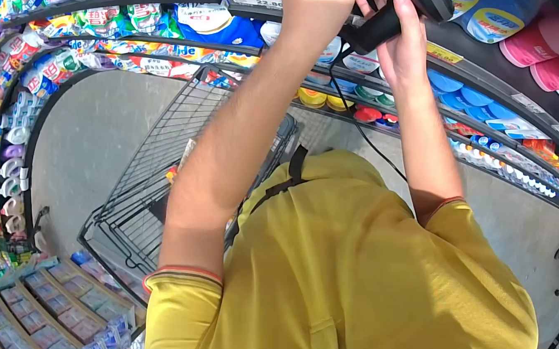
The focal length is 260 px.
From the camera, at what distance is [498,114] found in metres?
0.453

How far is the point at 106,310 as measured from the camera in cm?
117.2

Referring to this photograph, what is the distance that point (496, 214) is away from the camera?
4.567ft

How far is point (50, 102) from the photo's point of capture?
159.0 cm

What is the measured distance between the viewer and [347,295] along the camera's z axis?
210 millimetres

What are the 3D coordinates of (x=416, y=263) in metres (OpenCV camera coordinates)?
(0.136, 0.090, 0.216)

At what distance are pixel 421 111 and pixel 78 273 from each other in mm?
2158

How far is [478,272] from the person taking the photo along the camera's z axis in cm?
18.6

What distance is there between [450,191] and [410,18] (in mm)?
253

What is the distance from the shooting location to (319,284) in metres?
0.233

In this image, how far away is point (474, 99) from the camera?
46.0cm

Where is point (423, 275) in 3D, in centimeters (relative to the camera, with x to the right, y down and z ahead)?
(13.8, 9.8, 20.2)

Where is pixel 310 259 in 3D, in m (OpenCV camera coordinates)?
(0.034, 0.093, 0.264)

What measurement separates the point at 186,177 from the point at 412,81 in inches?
11.01

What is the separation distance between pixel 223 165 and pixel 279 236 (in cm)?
12.6

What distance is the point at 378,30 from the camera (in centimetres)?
26.8

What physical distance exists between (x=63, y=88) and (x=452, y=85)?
8.611ft
